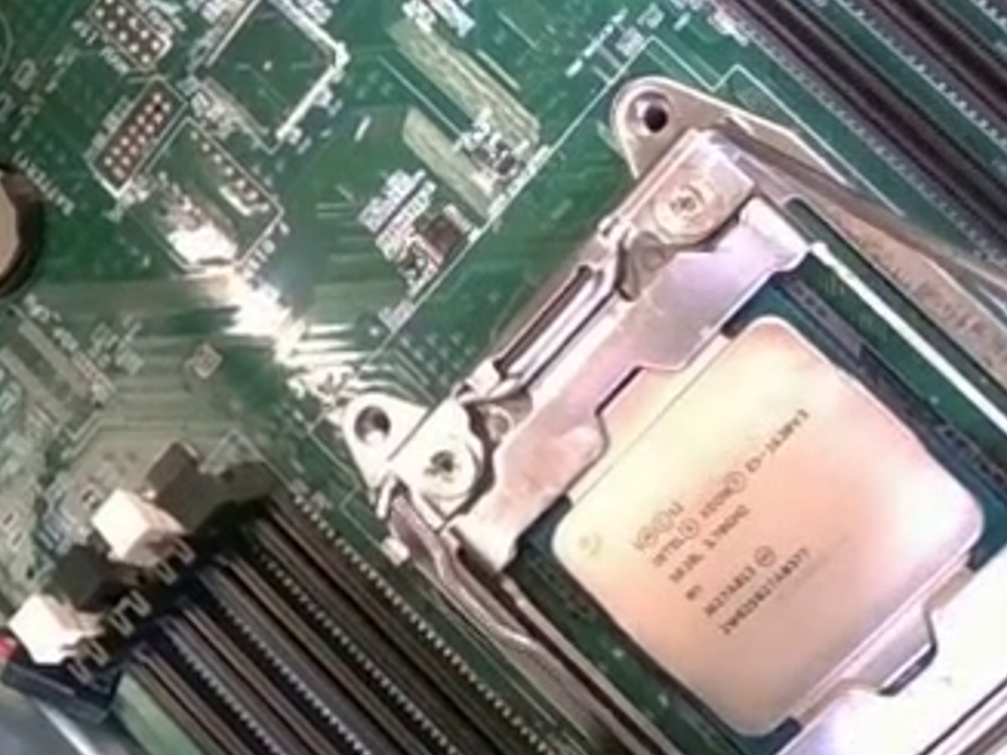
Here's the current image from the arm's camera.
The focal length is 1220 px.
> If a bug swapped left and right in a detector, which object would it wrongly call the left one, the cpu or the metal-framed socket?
the cpu
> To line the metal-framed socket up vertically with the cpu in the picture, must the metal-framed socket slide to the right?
yes
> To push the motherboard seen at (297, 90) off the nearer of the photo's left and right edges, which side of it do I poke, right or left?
right
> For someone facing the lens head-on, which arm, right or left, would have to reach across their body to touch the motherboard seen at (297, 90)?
left
